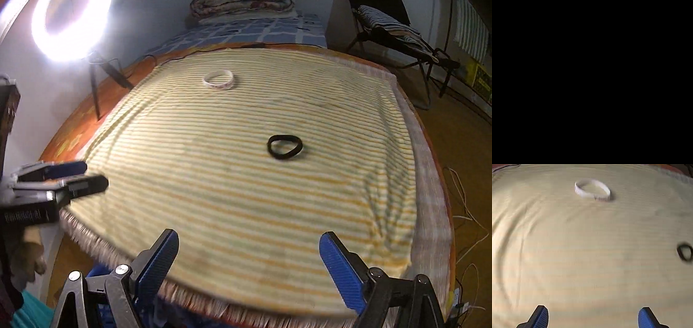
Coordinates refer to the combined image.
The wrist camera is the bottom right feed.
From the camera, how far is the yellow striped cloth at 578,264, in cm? ~20.8 cm
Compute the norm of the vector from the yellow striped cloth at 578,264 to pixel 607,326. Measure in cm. ~8.6 cm
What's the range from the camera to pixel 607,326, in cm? ~16.6 cm
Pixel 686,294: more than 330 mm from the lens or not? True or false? false
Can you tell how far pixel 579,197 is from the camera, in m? ~0.290 m
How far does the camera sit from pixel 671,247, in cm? ~24.9 cm
